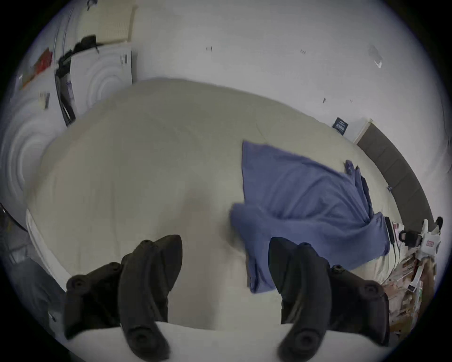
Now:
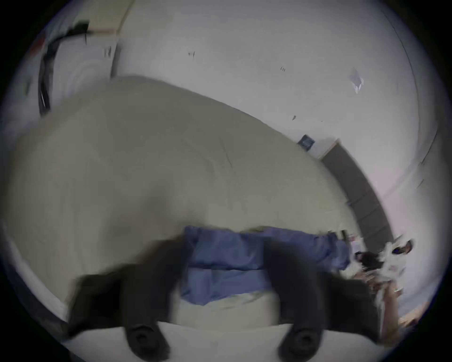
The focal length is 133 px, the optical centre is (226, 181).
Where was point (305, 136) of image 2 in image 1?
[338, 118]
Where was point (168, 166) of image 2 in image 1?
[207, 153]
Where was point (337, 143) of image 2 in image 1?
[370, 123]
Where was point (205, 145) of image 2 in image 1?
[241, 132]
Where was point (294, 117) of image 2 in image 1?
[324, 100]
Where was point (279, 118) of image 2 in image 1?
[309, 102]
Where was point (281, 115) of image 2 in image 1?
[311, 99]
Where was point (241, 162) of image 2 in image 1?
[280, 147]
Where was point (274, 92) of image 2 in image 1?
[299, 76]
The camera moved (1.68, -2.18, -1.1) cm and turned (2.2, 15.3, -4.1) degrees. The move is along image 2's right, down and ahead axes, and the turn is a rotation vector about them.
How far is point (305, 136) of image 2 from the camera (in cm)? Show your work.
Match in image 1: (338, 118)
Lens distortion: too large to triangulate
Estimated depth ≈ 112.7 cm
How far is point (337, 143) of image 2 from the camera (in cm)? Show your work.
Match in image 1: (370, 123)
Lens distortion: too large to triangulate
Estimated depth ≈ 106.0 cm
